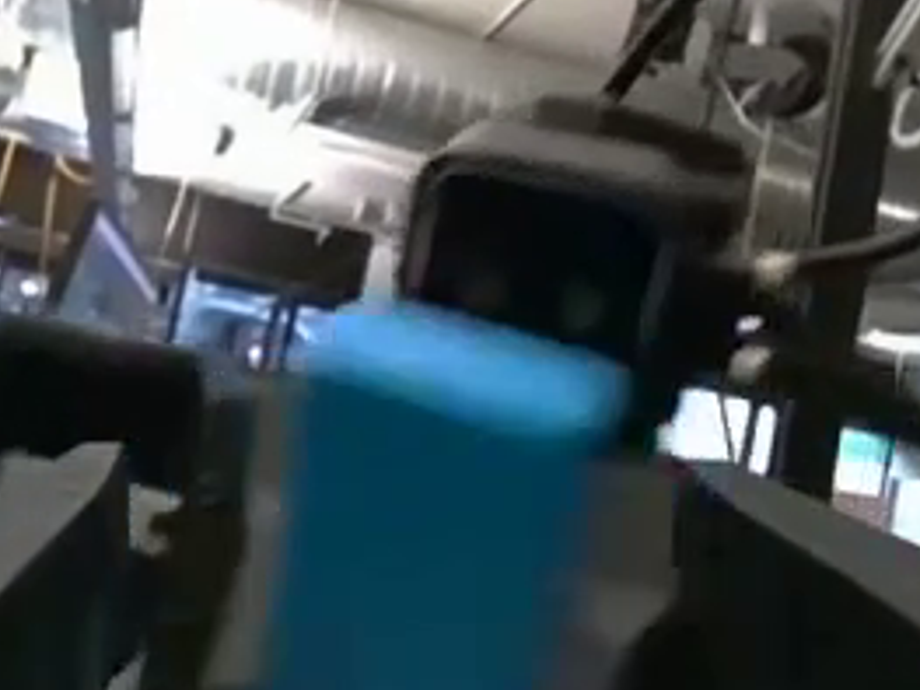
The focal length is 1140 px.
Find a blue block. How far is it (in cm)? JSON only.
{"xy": [453, 418], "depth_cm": 9.3}
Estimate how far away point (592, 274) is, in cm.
19.6
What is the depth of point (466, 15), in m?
4.39
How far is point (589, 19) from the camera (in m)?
4.21
